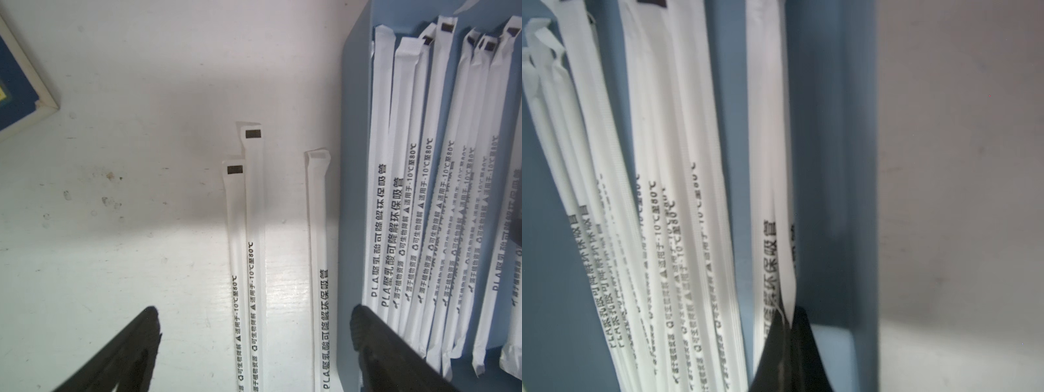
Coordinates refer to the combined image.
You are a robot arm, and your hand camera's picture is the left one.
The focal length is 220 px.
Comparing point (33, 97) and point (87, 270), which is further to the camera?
point (87, 270)

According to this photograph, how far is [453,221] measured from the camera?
0.535ft

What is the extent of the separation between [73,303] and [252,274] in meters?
0.116

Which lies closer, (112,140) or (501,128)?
(112,140)

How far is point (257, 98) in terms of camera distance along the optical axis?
142 millimetres

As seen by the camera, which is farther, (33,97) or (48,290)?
(48,290)

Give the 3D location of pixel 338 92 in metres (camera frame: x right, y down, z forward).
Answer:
(0.053, -0.066, 0.148)

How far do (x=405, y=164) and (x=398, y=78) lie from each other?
0.054 m

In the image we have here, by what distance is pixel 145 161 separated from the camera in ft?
0.452

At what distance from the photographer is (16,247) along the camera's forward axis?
0.134 metres

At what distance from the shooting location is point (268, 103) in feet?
0.469

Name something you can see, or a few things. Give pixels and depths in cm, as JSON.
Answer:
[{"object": "table", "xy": [121, 203], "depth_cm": 13.9}]

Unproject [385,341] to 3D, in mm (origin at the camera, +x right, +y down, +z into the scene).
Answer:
(43, 46, 75)

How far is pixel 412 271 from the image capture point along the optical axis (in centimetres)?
16.3

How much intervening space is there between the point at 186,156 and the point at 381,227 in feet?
0.467

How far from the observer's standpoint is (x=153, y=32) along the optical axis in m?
0.129

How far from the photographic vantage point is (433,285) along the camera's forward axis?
0.165m

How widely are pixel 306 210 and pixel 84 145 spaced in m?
0.146
